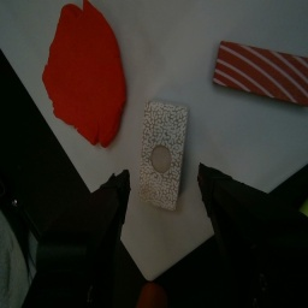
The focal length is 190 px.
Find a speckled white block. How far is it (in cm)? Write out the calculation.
Location: (162, 150)
Edges: (142, 154), (181, 157)
Apparent size = sqrt((181 - 142)**2 + (157 - 154)**2) = 39 px
Real size ~ 3.6 cm
Distance = focal length * real size / apparent size = 190 * 3.6 / 39 = 17.5 cm
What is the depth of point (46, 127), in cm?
22.1
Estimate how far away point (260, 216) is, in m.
0.077
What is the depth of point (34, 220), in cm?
25.2
